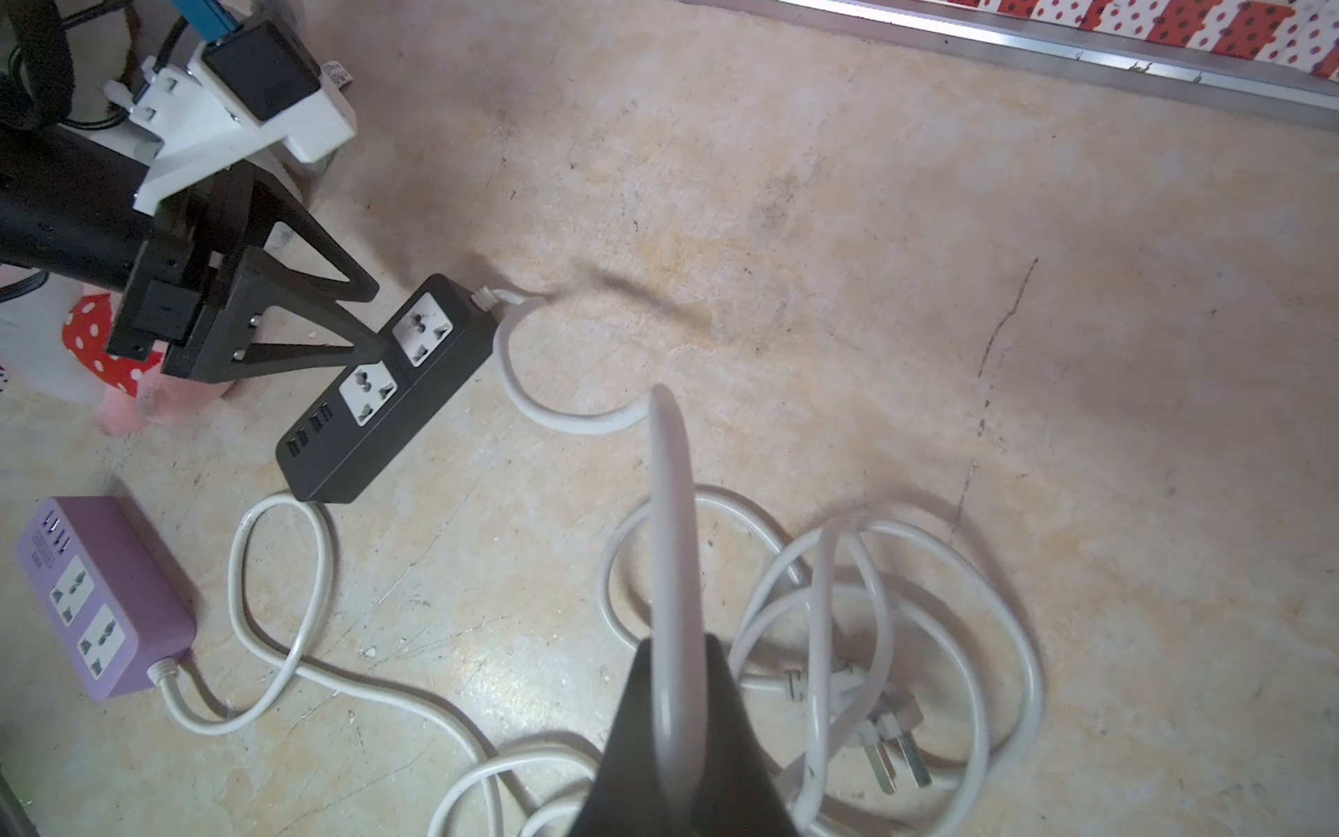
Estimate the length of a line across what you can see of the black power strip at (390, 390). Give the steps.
Physical size ~ 16.5 cm
Opposite edges: (293, 494), (472, 303)
Size in the image = sqrt((472 - 293)**2 + (494 - 303)**2) = 262 px
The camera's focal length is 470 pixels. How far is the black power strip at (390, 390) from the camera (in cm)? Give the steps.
Depth = focal length * physical size / size in the image = 470 * 16.5 / 262 = 29.6 cm
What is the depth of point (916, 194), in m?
0.266
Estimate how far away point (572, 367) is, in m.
0.300
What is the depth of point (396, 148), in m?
0.375
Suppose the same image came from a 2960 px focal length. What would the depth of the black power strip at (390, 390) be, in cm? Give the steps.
Depth = focal length * physical size / size in the image = 2960 * 16.5 / 262 = 186.4 cm
